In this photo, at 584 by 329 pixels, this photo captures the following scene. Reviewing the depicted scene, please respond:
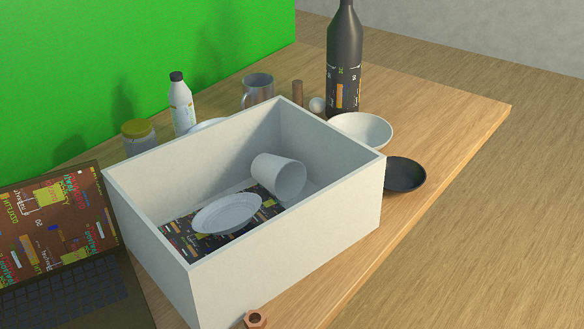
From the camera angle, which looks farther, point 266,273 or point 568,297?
point 568,297

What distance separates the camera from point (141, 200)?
36.51 inches

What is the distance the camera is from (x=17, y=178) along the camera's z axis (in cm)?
110.1

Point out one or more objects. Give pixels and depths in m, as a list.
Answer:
- bowl (364,128): 1.230 m
- mug (259,93): 1.245 m
- ball (317,105): 1.286 m
- jar (138,136): 1.067 m

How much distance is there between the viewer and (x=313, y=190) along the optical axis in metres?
1.055

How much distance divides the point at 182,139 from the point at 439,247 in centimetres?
131.2

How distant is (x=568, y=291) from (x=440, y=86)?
0.919 meters

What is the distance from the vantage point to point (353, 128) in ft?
4.047

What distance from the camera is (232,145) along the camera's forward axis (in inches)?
40.03

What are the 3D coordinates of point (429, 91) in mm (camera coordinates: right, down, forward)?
(389, -206, 1396)

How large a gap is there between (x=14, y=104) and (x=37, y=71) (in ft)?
0.275

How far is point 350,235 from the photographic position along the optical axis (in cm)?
90.9

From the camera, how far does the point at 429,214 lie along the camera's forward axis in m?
2.064

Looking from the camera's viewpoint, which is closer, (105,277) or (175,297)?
(175,297)

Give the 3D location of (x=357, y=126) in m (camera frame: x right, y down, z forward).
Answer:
(0.164, -0.094, 1.235)

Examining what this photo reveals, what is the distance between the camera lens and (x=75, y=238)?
0.867 meters

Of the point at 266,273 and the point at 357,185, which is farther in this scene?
the point at 357,185

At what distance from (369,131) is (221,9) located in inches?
22.07
